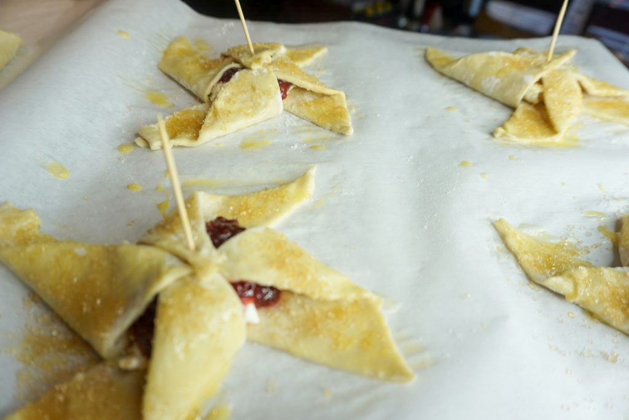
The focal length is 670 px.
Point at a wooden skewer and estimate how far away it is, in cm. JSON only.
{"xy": [175, 183], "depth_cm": 20.7}
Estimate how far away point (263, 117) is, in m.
0.317
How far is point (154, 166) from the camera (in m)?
0.286
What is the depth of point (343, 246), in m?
0.256
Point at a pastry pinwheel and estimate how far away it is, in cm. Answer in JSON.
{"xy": [244, 91], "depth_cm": 31.5}
